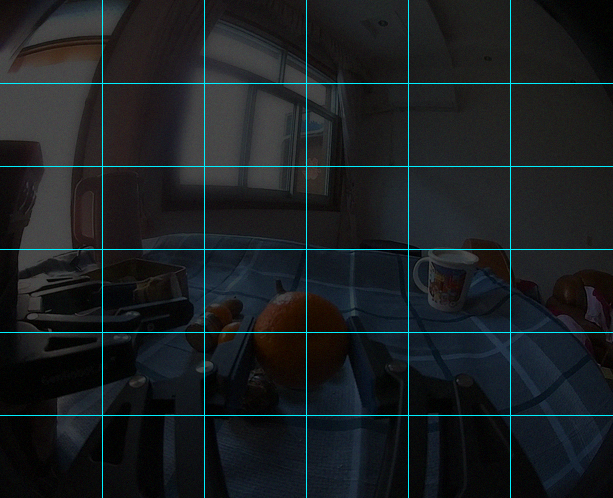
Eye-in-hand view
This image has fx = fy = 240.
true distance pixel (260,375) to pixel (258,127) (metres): 1.86
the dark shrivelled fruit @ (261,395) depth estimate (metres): 0.14
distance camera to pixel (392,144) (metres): 2.25
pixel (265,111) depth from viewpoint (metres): 1.61
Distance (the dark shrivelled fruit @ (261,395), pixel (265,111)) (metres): 1.98
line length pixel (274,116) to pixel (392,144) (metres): 1.39
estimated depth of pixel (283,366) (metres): 0.09
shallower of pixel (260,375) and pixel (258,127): pixel (260,375)
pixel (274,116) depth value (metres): 1.69
